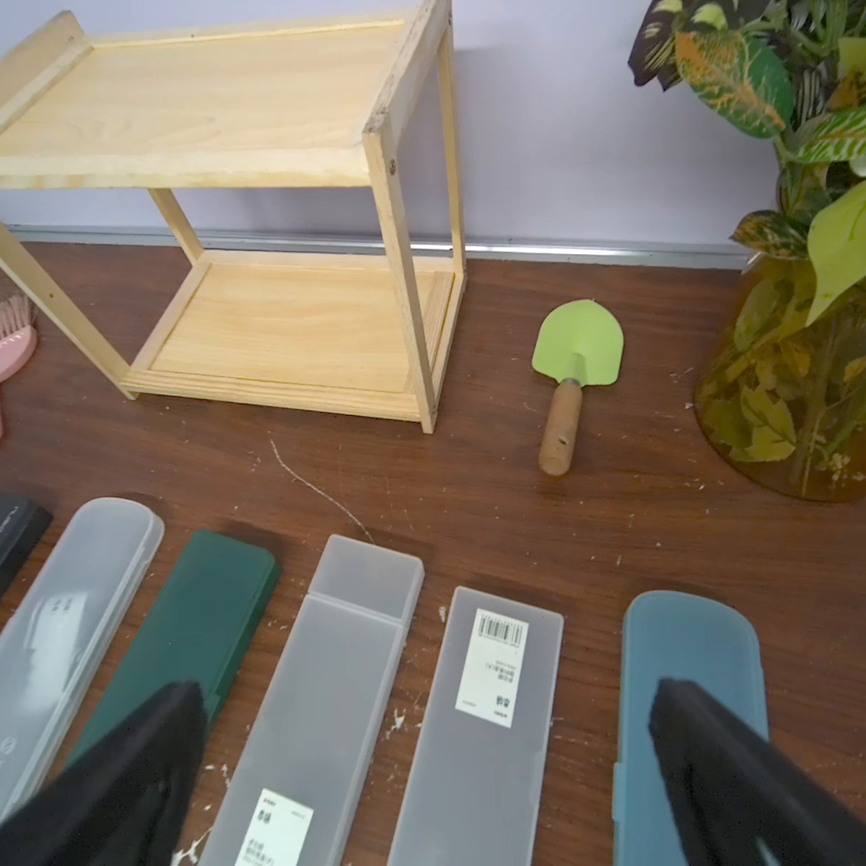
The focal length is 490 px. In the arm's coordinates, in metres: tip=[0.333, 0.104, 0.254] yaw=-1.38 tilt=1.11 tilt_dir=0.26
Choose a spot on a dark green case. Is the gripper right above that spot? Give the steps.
Dark green case: at (192, 639)
Going straight down, the gripper lands at: (463, 786)
Error right in the image ≈ -0.182 m
Error up in the image ≈ 0.077 m
Image right, in the arm's axes = (cos(yaw), sin(yaw)) = (cos(-1.38), sin(-1.38)) = (0.190, -0.982)
Image up, in the arm's axes = (-sin(yaw), cos(yaw)) = (0.982, 0.190)
Move = error right · image right + error up · image up = -0.182 · (0.190, -0.982) + 0.077 · (0.982, 0.190) = (0.041, 0.193) m
New position = tip + move = (0.333, 0.104) + (0.041, 0.193) = (0.374, 0.297) m
Distance to move = √(0.041² + 0.193²) = 0.197 m
Lined up (within 0.02 m)? 0.197 ≥ 0.02, so no
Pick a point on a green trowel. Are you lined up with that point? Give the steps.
Green trowel: at (576, 356)
Going straight down, the gripper lands at: (463, 786)
Error right in the image ≈ 0.116 m
Error up in the image ≈ 0.296 m
Image right, in the arm's axes = (cos(yaw), sin(yaw)) = (cos(-1.38), sin(-1.38)) = (0.190, -0.982)
Image up, in the arm's axes = (-sin(yaw), cos(yaw)) = (0.982, 0.190)
Move = error right · image right + error up · image up = 0.116 · (0.190, -0.982) + 0.296 · (0.982, 0.190) = (0.313, -0.058) m
New position = tip + move = (0.333, 0.104) + (0.313, -0.058) = (0.646, 0.046) m
Distance to move = √(0.313² + (-0.058)²) = 0.318 m
Lined up (within 0.02 m)? 0.318 ≥ 0.02, so no
